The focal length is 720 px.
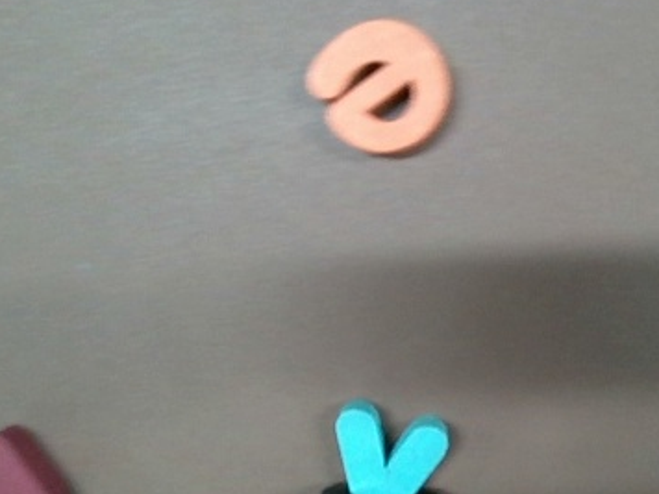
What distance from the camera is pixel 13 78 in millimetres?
164

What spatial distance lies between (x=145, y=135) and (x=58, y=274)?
36 mm

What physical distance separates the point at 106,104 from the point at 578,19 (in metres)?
0.10

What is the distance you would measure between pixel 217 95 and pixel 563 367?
9.3cm

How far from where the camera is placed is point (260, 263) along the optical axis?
0.16 m

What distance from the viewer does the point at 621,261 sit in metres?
0.14

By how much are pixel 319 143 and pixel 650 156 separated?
0.07 m

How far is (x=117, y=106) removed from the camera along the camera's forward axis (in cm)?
16.0

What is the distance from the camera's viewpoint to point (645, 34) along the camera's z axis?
13.8 centimetres

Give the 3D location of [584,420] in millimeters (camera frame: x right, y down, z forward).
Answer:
(54, 37, 145)

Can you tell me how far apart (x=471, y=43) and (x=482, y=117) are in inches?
0.59

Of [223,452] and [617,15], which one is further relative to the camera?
[223,452]

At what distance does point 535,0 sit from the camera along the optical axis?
0.14 m

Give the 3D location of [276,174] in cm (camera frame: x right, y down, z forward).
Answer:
(-1.1, -1.5, 15.4)

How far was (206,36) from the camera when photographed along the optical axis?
0.510 feet

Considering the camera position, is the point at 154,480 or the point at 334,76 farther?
the point at 154,480

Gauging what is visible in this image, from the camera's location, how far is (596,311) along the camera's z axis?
0.470 ft

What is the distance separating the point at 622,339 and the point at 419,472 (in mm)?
51

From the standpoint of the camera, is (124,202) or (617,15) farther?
(124,202)

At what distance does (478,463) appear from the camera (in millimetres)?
150

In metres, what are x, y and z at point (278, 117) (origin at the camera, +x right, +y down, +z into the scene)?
(-0.010, -0.027, 0.153)
